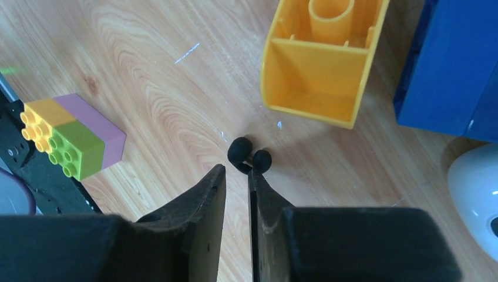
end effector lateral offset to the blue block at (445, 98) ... right 0.069 meters
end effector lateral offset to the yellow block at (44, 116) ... left 0.145 meters
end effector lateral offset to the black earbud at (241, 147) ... right 0.003 meters
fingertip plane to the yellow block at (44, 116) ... 0.051 meters
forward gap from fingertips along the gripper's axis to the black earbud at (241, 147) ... 0.012 meters
